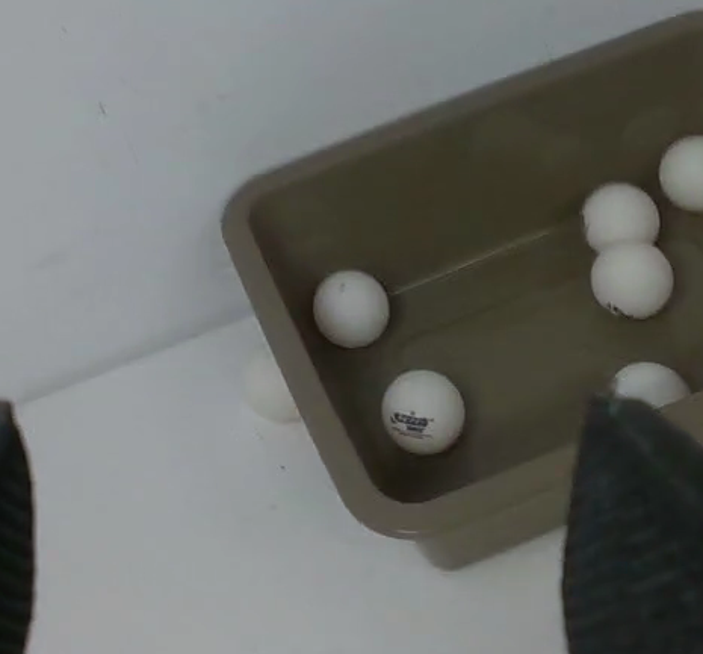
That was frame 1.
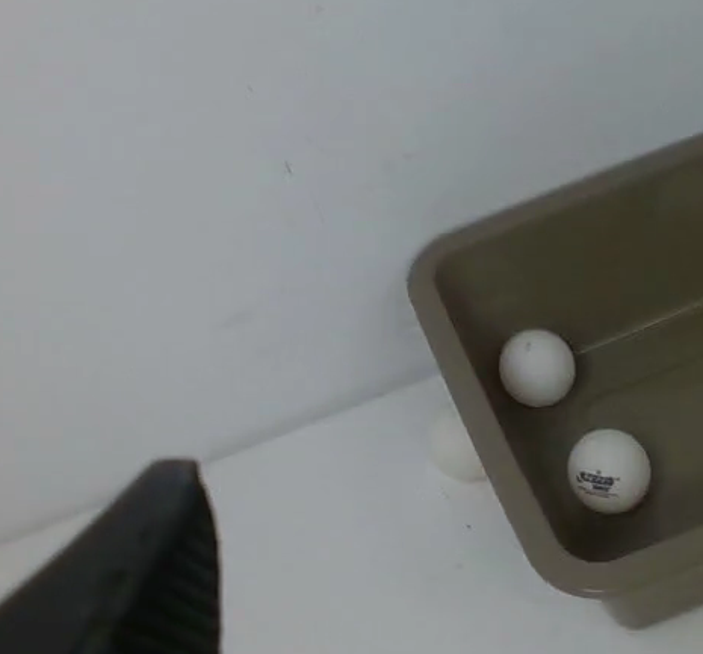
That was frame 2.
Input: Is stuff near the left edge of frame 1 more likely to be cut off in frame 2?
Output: No.
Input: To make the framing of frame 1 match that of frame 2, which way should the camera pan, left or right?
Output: Left.
